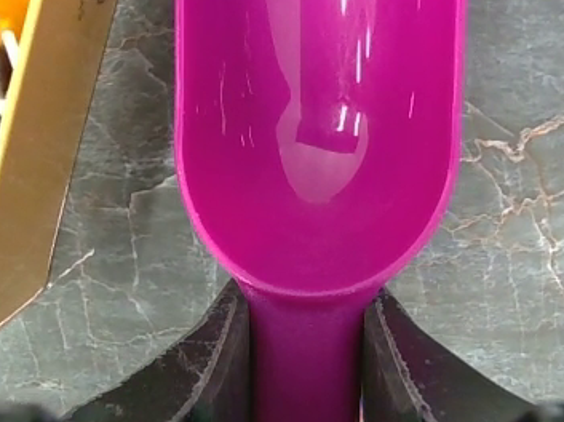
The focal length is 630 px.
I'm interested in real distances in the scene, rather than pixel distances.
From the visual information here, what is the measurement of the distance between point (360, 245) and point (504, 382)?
0.306ft

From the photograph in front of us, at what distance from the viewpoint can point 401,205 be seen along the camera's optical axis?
0.113m

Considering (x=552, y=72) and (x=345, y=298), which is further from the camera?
(x=552, y=72)

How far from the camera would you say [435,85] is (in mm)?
111

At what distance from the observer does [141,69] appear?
164 mm

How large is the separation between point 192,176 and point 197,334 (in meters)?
0.032

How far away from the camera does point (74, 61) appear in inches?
5.50

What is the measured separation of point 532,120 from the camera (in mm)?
168

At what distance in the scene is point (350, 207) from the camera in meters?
0.118

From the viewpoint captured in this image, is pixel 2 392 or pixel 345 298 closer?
pixel 345 298

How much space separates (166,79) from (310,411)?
9.2cm

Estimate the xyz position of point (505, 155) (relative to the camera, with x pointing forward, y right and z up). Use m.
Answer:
(0.169, 0.062, 0.015)

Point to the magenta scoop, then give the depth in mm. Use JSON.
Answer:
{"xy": [321, 31], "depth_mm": 119}

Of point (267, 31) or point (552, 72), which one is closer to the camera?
point (267, 31)

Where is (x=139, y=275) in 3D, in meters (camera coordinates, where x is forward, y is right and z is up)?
(0.172, -0.038, -0.018)

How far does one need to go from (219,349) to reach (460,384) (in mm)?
38

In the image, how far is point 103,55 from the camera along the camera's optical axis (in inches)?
6.38

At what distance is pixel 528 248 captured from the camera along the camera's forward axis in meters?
0.173
